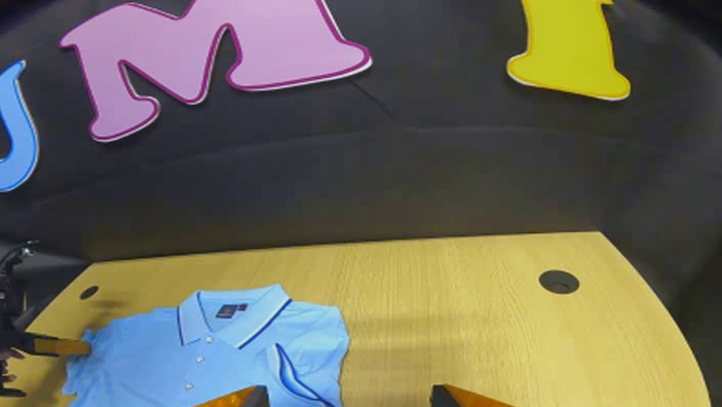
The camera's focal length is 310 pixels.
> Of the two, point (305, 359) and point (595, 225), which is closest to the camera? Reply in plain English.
Weighing point (305, 359) against point (595, 225) for camera distance, the nearer is point (305, 359).
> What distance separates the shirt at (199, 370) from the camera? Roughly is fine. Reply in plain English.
Seen from the camera, the shirt at (199, 370) lies at a depth of 278 millimeters.
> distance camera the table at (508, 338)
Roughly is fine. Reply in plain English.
Measured from the camera, the table at (508, 338) is 292 millimeters away.
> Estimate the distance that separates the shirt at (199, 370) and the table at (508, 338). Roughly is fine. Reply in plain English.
Going straight from the shirt at (199, 370) to the table at (508, 338) covers 370 millimeters.
